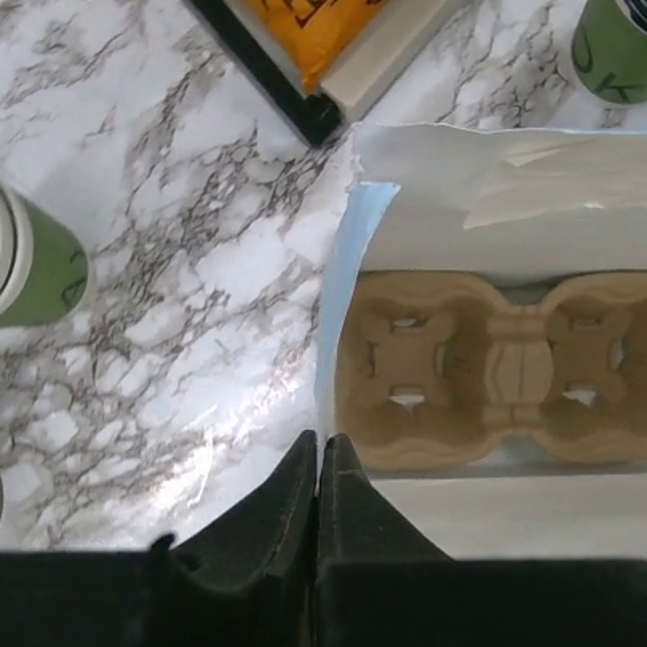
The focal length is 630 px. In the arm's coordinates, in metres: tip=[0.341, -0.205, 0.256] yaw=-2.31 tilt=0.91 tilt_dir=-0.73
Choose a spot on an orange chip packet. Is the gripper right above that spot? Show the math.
Orange chip packet: pixel (312, 15)
Where the gripper would land: (346, 411)
Offset right in the picture ≈ -0.016 m
Offset up in the picture ≈ 0.214 m
Picture right, in the arm's axes = (cos(yaw), sin(yaw)) = (cos(-2.31), sin(-2.31)) = (-0.674, -0.739)
Picture up, in the arm's axes = (-sin(yaw), cos(yaw)) = (0.739, -0.674)
Move = offset right · picture right + offset up · picture up = -0.016 · (-0.674, -0.739) + 0.214 · (0.739, -0.674) = (0.169, -0.132) m
Target = tip + move = (0.341, -0.205) + (0.169, -0.132) = (0.510, -0.337) m
Distance to move = √(0.169² + (-0.132)²) = 0.214 m
Lined up (within 0.02 m)? 0.214 ≥ 0.02, so no
